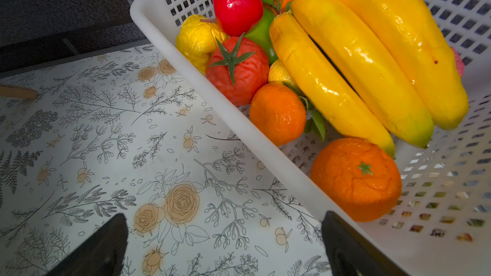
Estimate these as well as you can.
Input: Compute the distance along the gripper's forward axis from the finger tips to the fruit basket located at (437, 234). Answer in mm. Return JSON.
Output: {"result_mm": 11}
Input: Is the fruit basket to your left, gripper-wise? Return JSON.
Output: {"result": false}
